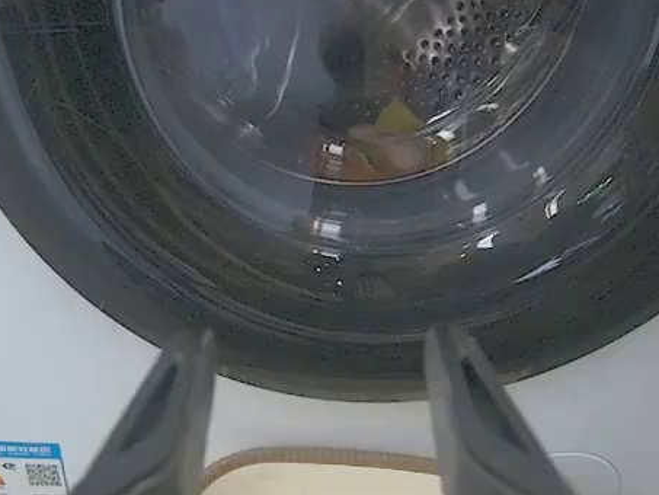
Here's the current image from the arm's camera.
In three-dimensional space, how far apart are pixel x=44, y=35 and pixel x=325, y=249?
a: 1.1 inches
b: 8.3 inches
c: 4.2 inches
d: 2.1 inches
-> b
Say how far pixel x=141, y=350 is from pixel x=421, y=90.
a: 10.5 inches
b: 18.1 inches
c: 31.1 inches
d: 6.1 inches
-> a
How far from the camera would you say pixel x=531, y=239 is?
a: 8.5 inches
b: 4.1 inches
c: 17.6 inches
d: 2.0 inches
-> c
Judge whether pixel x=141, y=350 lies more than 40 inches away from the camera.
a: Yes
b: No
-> b
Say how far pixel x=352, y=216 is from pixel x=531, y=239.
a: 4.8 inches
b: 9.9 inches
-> a
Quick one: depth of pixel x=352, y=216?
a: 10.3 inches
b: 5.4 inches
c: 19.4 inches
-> c
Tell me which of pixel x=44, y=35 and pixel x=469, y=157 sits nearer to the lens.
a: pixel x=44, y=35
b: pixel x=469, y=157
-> a
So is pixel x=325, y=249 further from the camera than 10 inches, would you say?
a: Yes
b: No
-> a
